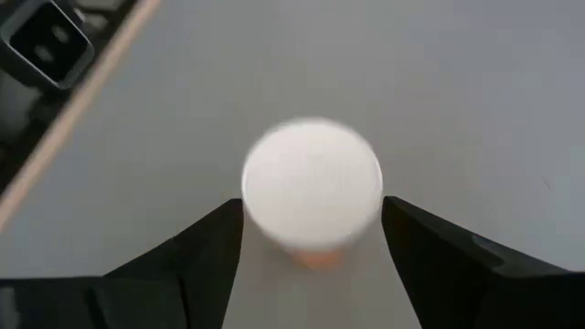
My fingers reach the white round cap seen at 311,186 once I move 0.4 centimeters to the left, 1.2 centimeters up and 0.0 centimeters forward.
